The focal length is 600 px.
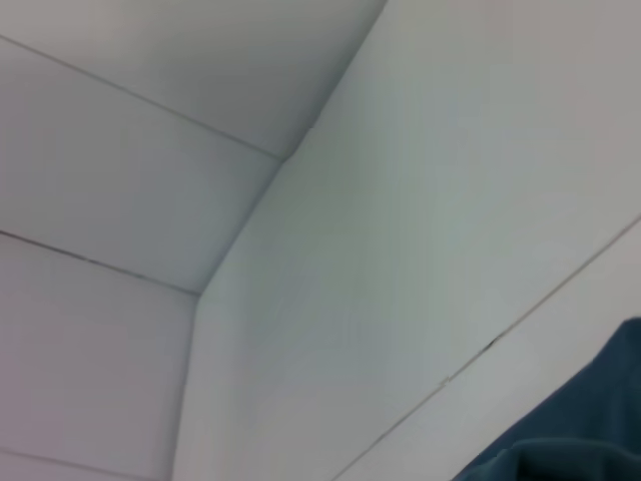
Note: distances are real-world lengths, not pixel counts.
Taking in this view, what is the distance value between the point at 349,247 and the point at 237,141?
1.290ft

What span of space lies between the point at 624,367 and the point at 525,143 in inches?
7.71

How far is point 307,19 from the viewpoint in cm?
85.4

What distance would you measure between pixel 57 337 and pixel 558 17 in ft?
3.018

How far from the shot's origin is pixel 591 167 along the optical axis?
0.383 m

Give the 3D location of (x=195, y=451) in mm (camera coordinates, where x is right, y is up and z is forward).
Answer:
(-200, -319, 935)

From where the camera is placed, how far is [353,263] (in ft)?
2.140

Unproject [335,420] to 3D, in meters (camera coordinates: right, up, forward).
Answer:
(0.008, -0.167, 0.574)

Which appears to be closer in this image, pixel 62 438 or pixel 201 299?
pixel 62 438

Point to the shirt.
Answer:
(571, 441)

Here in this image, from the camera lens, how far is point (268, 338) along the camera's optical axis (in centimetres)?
81.3

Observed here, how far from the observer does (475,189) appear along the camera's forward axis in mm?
491

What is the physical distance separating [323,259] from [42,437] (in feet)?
1.799

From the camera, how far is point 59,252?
3.729 ft

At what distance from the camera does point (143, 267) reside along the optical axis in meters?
1.180

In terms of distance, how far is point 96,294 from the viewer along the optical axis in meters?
1.132

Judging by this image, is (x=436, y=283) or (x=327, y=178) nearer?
(x=436, y=283)

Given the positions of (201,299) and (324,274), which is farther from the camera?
(201,299)
